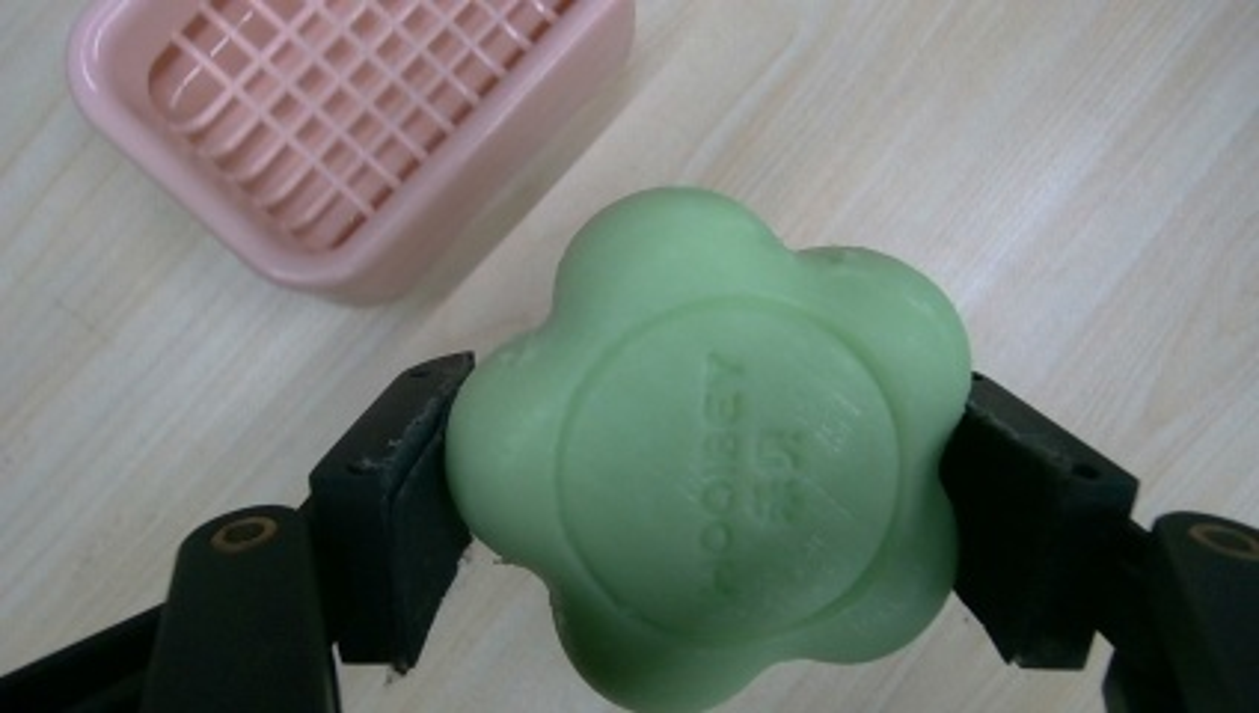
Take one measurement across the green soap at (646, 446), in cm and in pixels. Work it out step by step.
True size ≈ 5.8 cm
Edge pixels: (449, 431), (934, 470)
Apparent size = √((934 − 449)² + (470 − 431)²) = 487 px
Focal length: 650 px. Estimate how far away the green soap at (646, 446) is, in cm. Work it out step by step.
Depth = focal length × true size ÷ apparent size = 650 × 5.8 ÷ 487 = 7.7 cm
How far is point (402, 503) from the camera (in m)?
0.07
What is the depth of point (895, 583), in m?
0.08
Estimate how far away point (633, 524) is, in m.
0.07
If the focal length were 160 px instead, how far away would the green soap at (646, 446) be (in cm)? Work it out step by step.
Depth = focal length × true size ÷ apparent size = 160 × 5.8 ÷ 487 = 1.9 cm
